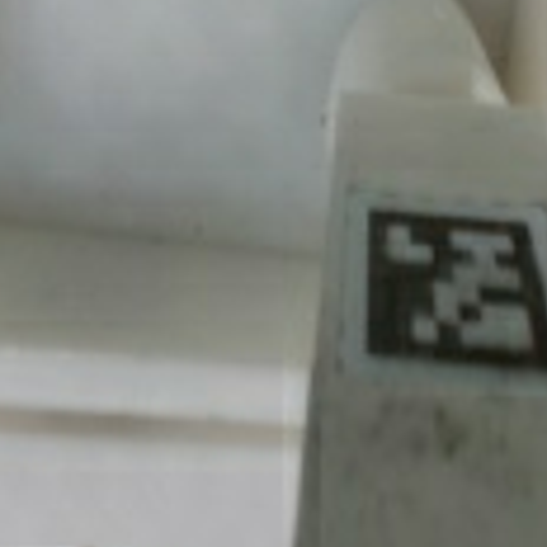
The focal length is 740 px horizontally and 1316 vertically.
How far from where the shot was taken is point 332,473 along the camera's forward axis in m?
0.07

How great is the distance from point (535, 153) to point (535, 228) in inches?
0.53

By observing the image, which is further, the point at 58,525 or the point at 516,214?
the point at 58,525

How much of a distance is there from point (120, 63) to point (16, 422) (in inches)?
1.59

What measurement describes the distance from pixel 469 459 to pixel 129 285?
3.53 inches

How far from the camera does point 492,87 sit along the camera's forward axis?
12.4 cm

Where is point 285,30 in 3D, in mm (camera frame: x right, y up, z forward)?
(2, 26, 142)

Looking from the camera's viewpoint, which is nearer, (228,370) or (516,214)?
(516,214)

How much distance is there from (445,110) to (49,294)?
2.93 inches

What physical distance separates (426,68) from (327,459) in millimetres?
65

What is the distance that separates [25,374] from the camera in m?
0.13

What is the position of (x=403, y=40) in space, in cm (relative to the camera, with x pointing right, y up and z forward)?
(2.2, 2.3, 12.7)

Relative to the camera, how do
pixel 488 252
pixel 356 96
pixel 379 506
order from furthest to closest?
1. pixel 356 96
2. pixel 488 252
3. pixel 379 506

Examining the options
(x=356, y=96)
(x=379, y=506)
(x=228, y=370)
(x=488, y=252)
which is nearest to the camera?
(x=379, y=506)

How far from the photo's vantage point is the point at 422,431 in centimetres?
6.8

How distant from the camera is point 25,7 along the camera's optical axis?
141 mm

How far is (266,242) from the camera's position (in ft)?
0.51

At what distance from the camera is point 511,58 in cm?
14.2

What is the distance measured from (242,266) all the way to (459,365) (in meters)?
0.08

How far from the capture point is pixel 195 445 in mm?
136

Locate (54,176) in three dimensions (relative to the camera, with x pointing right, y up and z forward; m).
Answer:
(-0.042, 0.011, 0.149)

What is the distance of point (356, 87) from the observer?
0.13m

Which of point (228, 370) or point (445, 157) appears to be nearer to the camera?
point (445, 157)
